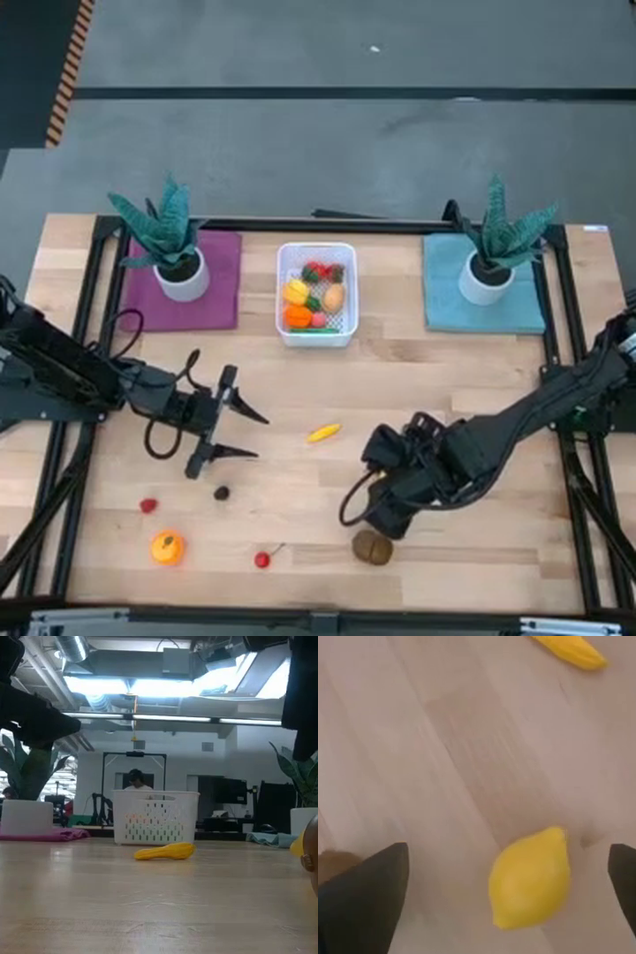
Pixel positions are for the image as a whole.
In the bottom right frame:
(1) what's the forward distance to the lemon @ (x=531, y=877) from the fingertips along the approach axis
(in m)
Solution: 0.049
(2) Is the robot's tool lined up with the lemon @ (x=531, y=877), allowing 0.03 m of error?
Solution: no
